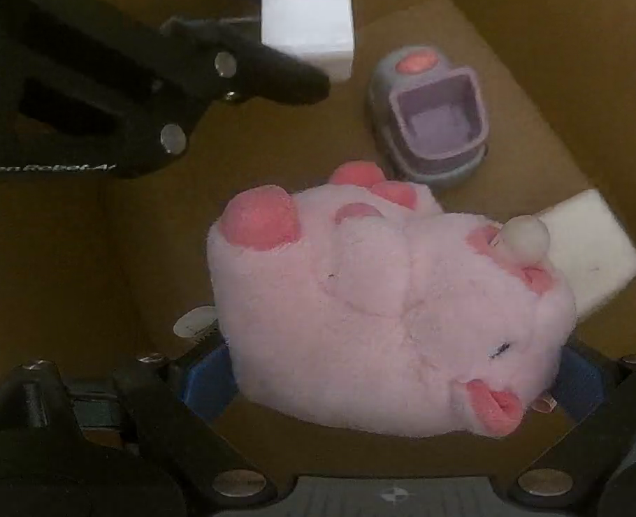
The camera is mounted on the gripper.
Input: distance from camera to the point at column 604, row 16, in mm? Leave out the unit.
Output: 146
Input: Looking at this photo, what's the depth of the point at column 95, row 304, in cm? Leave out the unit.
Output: 18.2
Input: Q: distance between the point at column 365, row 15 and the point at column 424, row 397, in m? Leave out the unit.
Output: 0.200
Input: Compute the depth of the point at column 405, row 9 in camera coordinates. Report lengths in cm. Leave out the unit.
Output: 25.1
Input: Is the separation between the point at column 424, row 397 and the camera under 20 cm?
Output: Yes.
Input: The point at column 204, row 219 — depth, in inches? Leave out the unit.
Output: 9.3
